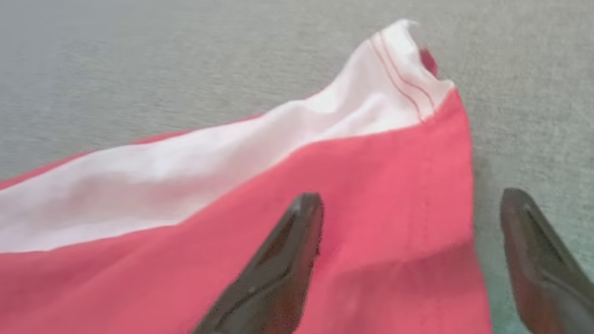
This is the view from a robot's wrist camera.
the spot at (118, 109) further from lens than the spot at (543, 174) Answer: yes
If I'm looking through this camera, how far away is the spot at (573, 186)? Use a full sentence. Answer: Relative to the camera, the spot at (573, 186) sits at a depth of 11.7 cm.
Give the 3D distance separating the spot at (573, 186) and the spot at (13, 109). Use a full sentence. Answer: The spot at (573, 186) and the spot at (13, 109) sit about 30.5 cm from each other.
What's the z-distance of the spot at (13, 109) from the camera? Use a full sentence. Answer: From the viewpoint of this photo, the spot at (13, 109) is 29.9 cm away.
Give me the range from the camera to the spot at (283, 100). Use a full sentence. Answer: The spot at (283, 100) is at a depth of 19.4 cm.
What distance separates the spot at (311, 29) from the camera? Use a full sentence. Answer: In camera coordinates, the spot at (311, 29) has a depth of 21.8 cm.
What is the distance between the spot at (283, 100) and the spot at (543, 174), measured point to point? Use a full sentence. Answer: The vector from the spot at (283, 100) to the spot at (543, 174) has a length of 11.0 cm.
Camera-to-spot at (259, 55) range? Use a full sentence. Answer: Along the camera's viewing axis, the spot at (259, 55) is 22.2 cm out.
